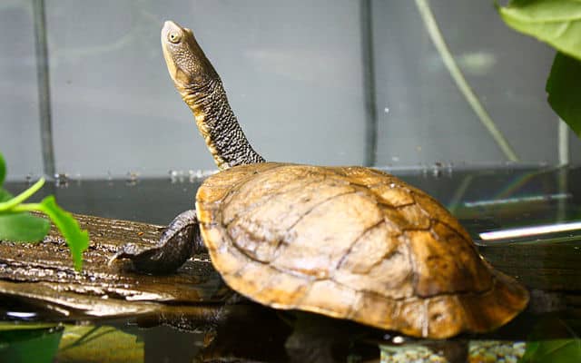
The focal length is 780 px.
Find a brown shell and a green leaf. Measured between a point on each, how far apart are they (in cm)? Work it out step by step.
Brown shell: at (351, 250), depth ≈ 43.9 cm
Green leaf: at (67, 230), depth ≈ 36.0 cm
Gap across the image ≈ 13.8 cm
Depth gap = 43.9 - 36.0 = 7.9 cm
Distance = √(gap across the image² + depth gap²) = √(13.8² + 7.9²) = 15.9 cm
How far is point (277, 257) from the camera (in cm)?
45.5
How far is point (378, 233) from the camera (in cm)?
44.2
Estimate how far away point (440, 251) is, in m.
0.442
